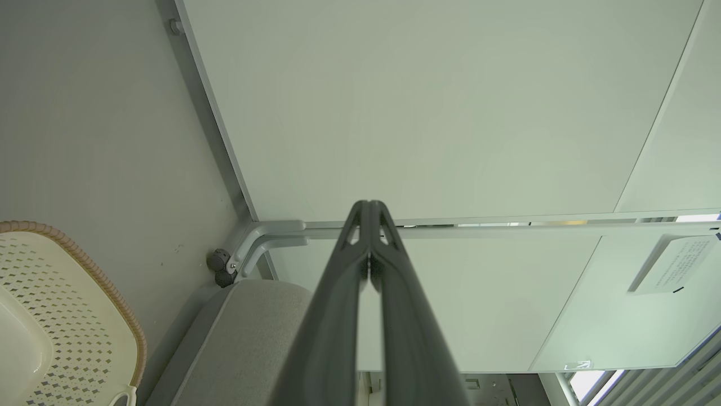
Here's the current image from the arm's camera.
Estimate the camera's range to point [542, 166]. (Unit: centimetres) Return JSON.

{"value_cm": 76}

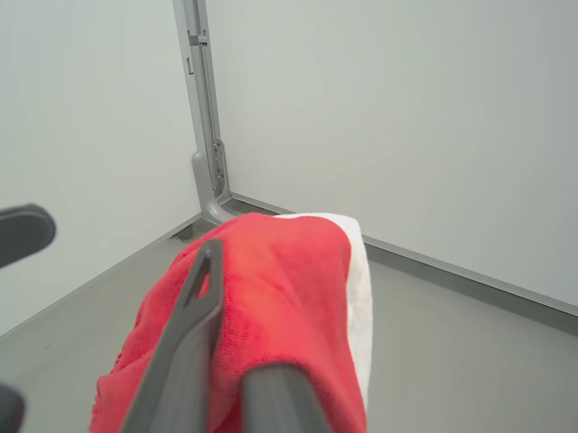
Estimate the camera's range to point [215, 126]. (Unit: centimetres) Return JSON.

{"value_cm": 98}

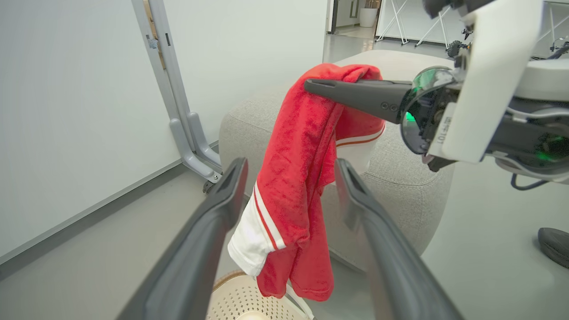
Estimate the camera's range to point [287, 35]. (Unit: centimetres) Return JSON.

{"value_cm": 105}

